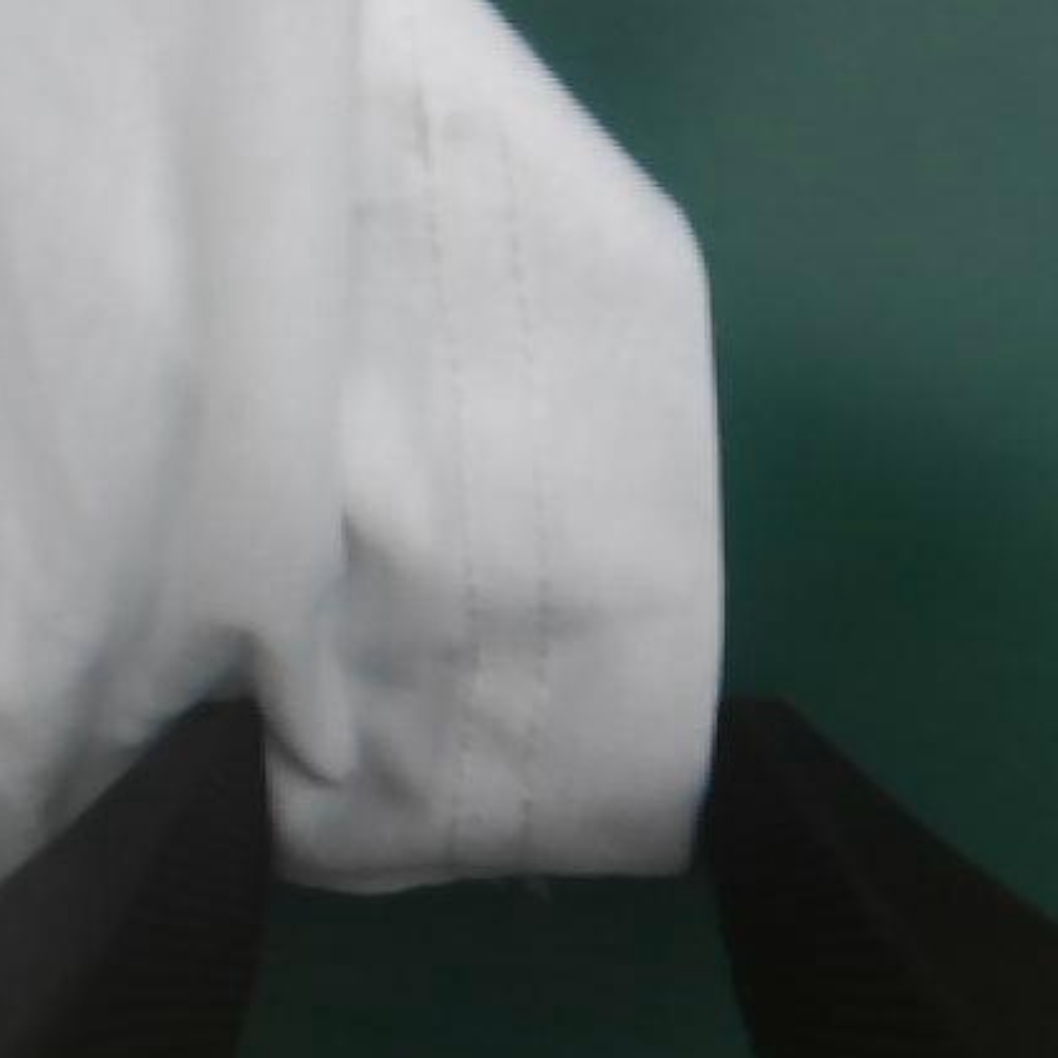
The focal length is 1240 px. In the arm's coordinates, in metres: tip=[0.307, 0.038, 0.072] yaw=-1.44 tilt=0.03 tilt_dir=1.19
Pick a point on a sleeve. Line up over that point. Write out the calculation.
Sleeve: pixel (513, 720)
Going straight down, the gripper lands at: (483, 789)
Gap right in the picture ≈ 0.004 m
Gap up in the picture ≈ 0.012 m
Picture right, in the arm's axes = (cos(yaw), sin(yaw)) = (cos(-1.44), sin(-1.44)) = (0.130, -0.991)
Picture up, in the arm's axes = (-sin(yaw), cos(yaw)) = (0.991, 0.130)
Move = gap right × picture right + gap up × picture up = 0.004 × (0.130, -0.991) + 0.012 × (0.991, 0.130) = (0.012, -0.002) m
Target = tip + move = (0.307, 0.038) + (0.012, -0.002) = (0.319, 0.036) m
Distance to move = √(0.012² + (-0.002)²) = 0.012 m
Lined up before the move (within 0.02 m)? 0.012 < 0.02, so yes
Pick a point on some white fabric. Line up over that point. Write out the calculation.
White fabric: pixel (172, 319)
Going straight down, the gripper lands at: (483, 789)
Gap right in the picture ≈ -0.026 m
Gap up in the picture ≈ 0.048 m
Picture right, in the arm's axes = (cos(yaw), sin(yaw)) = (cos(-1.44), sin(-1.44)) = (0.130, -0.991)
Picture up, in the arm's axes = (-sin(yaw), cos(yaw)) = (0.991, 0.130)
Move = gap right × picture right + gap up × picture up = -0.026 × (0.130, -0.991) + 0.048 × (0.991, 0.130) = (0.044, 0.032) m
Target = tip + move = (0.307, 0.038) + (0.044, 0.032) = (0.351, 0.070) m
Distance to move = √(0.044² + 0.032²) = 0.054 m
Lined up before the move (within 0.02 m)? 0.054 ≥ 0.02, so no
